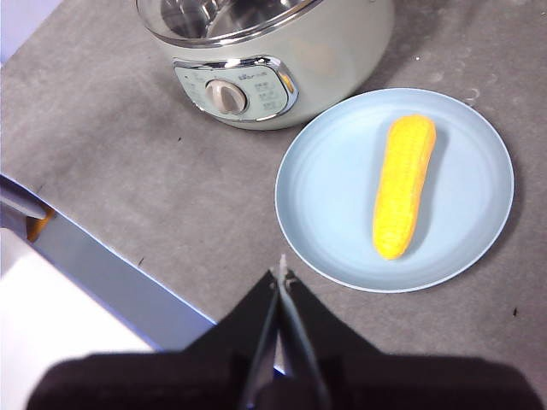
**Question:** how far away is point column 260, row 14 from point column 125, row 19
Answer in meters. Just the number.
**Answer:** 0.318

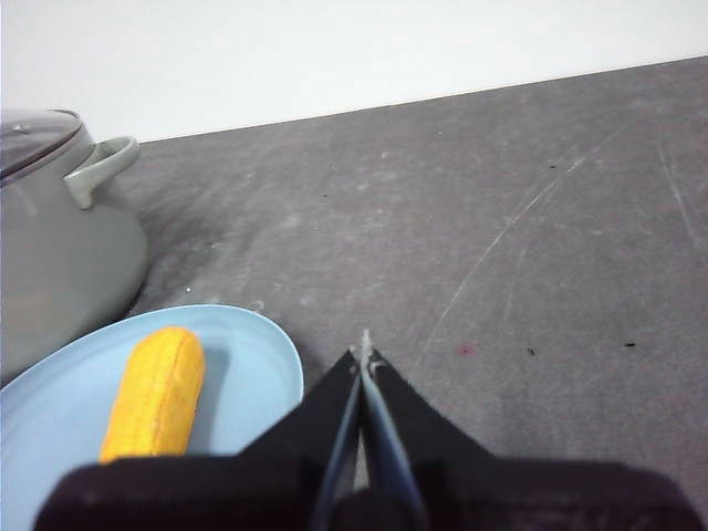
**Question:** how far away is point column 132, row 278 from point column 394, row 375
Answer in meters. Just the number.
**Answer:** 0.327

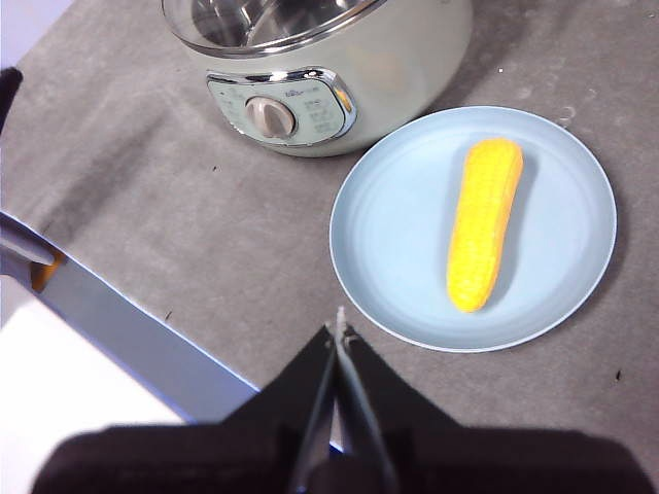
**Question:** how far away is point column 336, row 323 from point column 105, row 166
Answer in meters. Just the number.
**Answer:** 0.352

